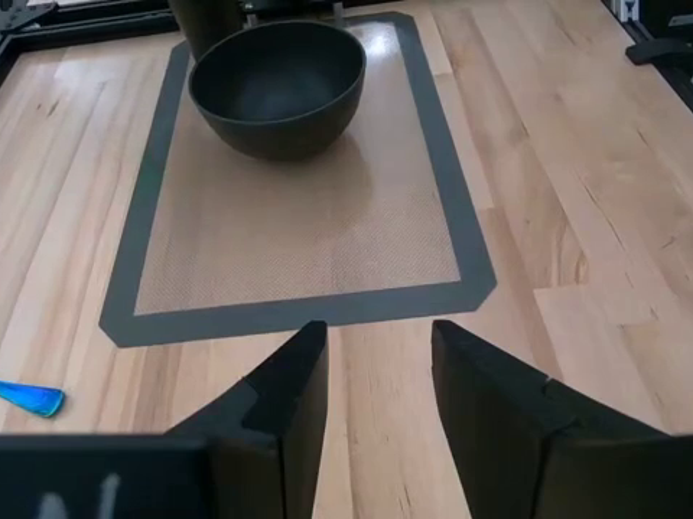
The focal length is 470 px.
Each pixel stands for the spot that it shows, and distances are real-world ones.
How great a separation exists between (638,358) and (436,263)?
0.473 feet

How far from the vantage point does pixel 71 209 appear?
42.1 centimetres

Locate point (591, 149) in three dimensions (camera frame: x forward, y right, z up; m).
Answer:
(0.409, 0.213, 0.096)

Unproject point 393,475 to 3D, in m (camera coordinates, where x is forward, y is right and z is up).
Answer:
(0.269, 0.027, -0.125)

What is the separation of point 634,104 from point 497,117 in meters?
0.128

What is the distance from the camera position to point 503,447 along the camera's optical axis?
7.0 cm

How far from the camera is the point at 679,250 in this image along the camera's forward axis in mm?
342

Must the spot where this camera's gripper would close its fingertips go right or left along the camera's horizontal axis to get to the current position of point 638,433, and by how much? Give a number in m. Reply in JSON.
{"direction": "right", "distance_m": 0.028}

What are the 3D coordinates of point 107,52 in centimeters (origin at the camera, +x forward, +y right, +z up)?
(57.9, -30.0, 26.0)

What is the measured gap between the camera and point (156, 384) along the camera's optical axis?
0.315 metres

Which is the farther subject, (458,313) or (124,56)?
(124,56)

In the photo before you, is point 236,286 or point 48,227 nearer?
point 236,286

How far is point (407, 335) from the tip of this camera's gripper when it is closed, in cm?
21.6

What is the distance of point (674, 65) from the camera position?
468 millimetres

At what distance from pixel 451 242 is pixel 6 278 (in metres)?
0.364

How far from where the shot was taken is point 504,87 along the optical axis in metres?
0.470

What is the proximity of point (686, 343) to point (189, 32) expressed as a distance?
1.649 ft

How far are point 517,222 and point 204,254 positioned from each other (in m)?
0.251

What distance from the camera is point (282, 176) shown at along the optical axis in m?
0.422

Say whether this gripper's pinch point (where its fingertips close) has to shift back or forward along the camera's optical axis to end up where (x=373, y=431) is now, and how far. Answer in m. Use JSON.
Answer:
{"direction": "forward", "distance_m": 0.175}

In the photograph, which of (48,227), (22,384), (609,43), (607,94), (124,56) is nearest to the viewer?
(22,384)

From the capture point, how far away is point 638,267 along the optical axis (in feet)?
1.102

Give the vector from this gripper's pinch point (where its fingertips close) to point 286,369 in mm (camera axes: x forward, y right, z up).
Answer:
(-31, -19, 1)

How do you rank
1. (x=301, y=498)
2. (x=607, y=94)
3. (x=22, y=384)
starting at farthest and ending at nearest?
(x=607, y=94), (x=22, y=384), (x=301, y=498)

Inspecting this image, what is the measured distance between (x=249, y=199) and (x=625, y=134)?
338 mm

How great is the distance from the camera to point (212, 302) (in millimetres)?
350

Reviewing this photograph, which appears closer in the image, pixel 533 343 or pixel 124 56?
pixel 533 343
